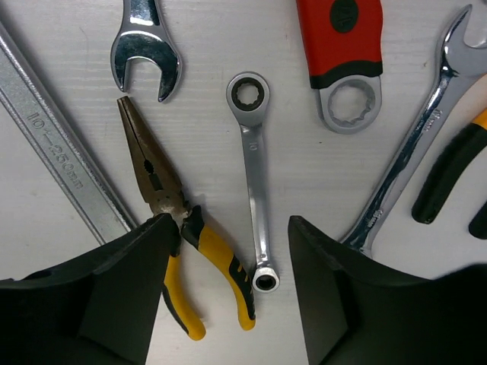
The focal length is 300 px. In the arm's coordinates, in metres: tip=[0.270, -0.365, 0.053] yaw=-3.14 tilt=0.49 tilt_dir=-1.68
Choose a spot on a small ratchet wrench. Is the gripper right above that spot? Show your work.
Small ratchet wrench: at (253, 183)
Going straight down, the gripper lands at: (228, 197)
Error right in the image ~ 0.014 m
Error up in the image ~ 0.010 m
Image right, in the arm's axes = (cos(yaw), sin(yaw)) = (cos(-3.14), sin(-3.14)) = (-1.000, -0.002)
Image up, in the arm's axes = (-sin(yaw), cos(yaw)) = (0.002, -1.000)
Move = error right * image right + error up * image up = 0.014 * (-1.000, -0.002) + 0.010 * (0.002, -1.000) = (-0.014, -0.010) m
Goal = tip + move = (0.270, -0.365) + (-0.014, -0.010) = (0.256, -0.375) m
Distance to move = sqrt((-0.014)**2 + (-0.010)**2) = 0.017 m
Lined up (within 0.02 m)? 0.017 < 0.02, so yes
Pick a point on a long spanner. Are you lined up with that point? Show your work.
Long spanner: at (411, 145)
Going straight down, the gripper lands at: (228, 197)
Error right in the image ~ 0.099 m
Error up in the image ~ 0.033 m
Image right, in the arm's axes = (cos(yaw), sin(yaw)) = (cos(-3.14), sin(-3.14)) = (-1.000, -0.002)
Image up, in the arm's axes = (-sin(yaw), cos(yaw)) = (0.002, -1.000)
Move = error right * image right + error up * image up = 0.099 * (-1.000, -0.002) + 0.033 * (0.002, -1.000) = (-0.099, -0.033) m
Goal = tip + move = (0.270, -0.365) + (-0.099, -0.033) = (0.171, -0.398) m
Distance to move = sqrt((-0.099)**2 + (-0.033)**2) = 0.104 m
Lined up (within 0.02 m)? 0.104 >= 0.02, so no
